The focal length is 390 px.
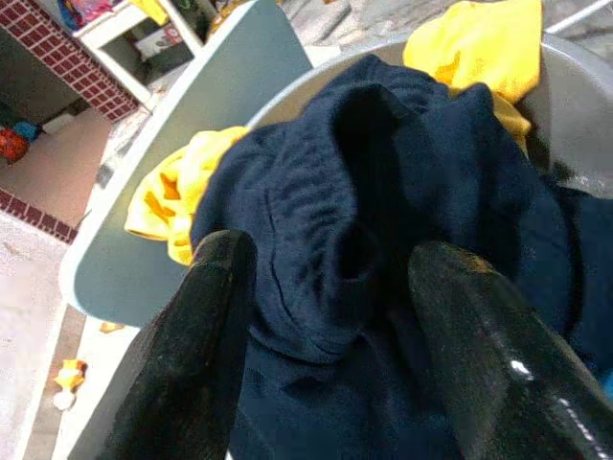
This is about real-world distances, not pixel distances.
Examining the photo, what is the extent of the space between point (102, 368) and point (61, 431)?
0.586ft

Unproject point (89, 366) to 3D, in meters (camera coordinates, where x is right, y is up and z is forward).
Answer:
(-0.639, -0.398, 1.128)

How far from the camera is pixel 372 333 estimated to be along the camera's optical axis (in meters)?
0.133

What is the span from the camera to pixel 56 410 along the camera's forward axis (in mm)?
1073

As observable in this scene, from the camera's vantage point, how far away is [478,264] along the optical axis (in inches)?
3.11

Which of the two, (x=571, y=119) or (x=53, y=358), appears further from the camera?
(x=53, y=358)

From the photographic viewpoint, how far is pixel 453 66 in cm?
31.3

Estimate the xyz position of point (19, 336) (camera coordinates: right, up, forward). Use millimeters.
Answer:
(-795, -294, 1067)

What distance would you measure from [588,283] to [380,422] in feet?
0.350

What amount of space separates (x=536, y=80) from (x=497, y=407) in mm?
296

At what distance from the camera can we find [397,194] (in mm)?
151

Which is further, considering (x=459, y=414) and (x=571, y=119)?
(x=571, y=119)

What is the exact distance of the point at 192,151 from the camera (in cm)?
26.7

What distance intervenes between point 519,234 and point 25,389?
4.223 ft

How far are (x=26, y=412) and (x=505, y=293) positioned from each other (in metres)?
1.320

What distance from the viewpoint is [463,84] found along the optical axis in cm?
30.9

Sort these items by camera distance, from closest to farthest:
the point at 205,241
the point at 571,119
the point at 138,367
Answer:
the point at 138,367 < the point at 205,241 < the point at 571,119

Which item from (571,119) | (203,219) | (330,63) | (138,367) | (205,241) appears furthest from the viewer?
(330,63)

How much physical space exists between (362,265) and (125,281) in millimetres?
274

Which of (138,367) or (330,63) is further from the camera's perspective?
(330,63)

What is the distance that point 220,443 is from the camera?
0.223 ft

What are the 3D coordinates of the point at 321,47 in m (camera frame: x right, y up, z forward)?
(0.041, 0.651, 1.397)

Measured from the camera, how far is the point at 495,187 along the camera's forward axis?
6.62 inches
